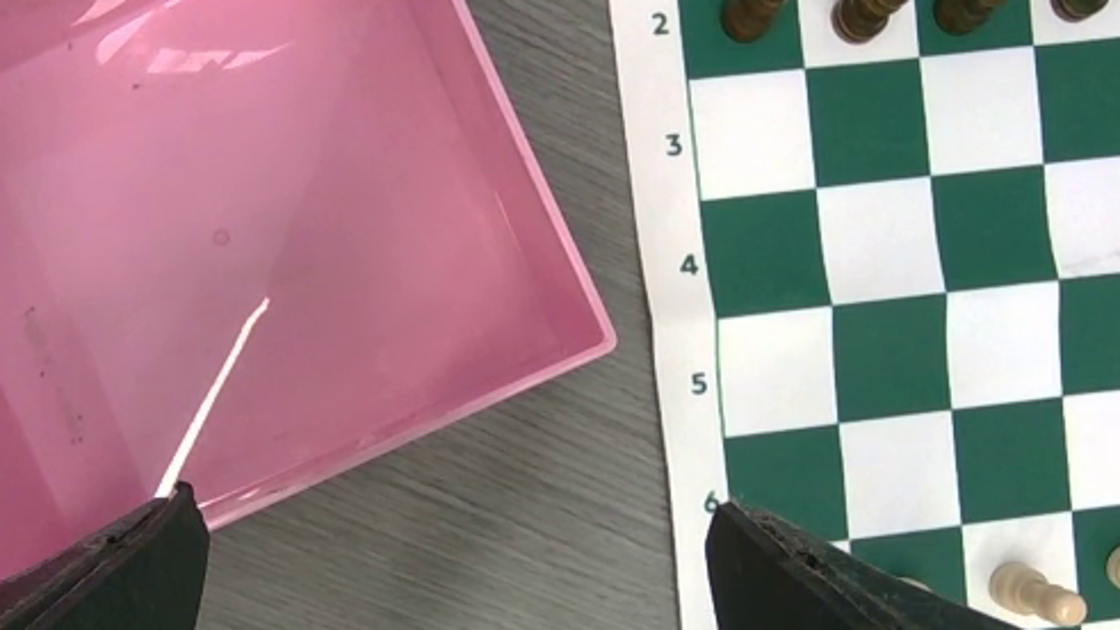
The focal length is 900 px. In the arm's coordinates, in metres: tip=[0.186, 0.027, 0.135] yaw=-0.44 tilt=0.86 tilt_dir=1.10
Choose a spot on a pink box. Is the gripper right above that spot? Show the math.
Pink box: at (138, 154)
Where the gripper would land: (448, 470)
Error right in the picture: about -0.093 m
Error up in the picture: about 0.094 m
Picture right, in the arm's axes = (cos(yaw), sin(yaw)) = (cos(-0.44), sin(-0.44)) = (0.905, -0.426)
Picture up, in the arm's axes = (-sin(yaw), cos(yaw)) = (0.426, 0.905)
Move = error right * picture right + error up * picture up = -0.093 * (0.905, -0.426) + 0.094 * (0.426, 0.905) = (-0.044, 0.125) m
New position = tip + move = (0.186, 0.027) + (-0.044, 0.125) = (0.142, 0.152) m
Distance to move = sqrt((-0.044)^2 + 0.125^2) = 0.133 m
Lined up (within 0.02 m)? 0.133 >= 0.02, so no
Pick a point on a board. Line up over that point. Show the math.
Board: at (927, 240)
Where the gripper would land: (448, 470)
Error right in the picture: about 0.148 m
Error up in the picture: about 0.072 m
Picture right, in the arm's axes = (cos(yaw), sin(yaw)) = (cos(-0.44), sin(-0.44)) = (0.905, -0.426)
Picture up, in the arm's axes = (-sin(yaw), cos(yaw)) = (0.426, 0.905)
Move = error right * picture right + error up * picture up = 0.148 * (0.905, -0.426) + 0.072 * (0.426, 0.905) = (0.165, 0.002) m
New position = tip + move = (0.186, 0.027) + (0.165, 0.002) = (0.351, 0.029) m
Distance to move = sqrt(0.165^2 + 0.002^2) = 0.165 m
Lined up before the move (within 0.02 m)? 0.165 >= 0.02, so no
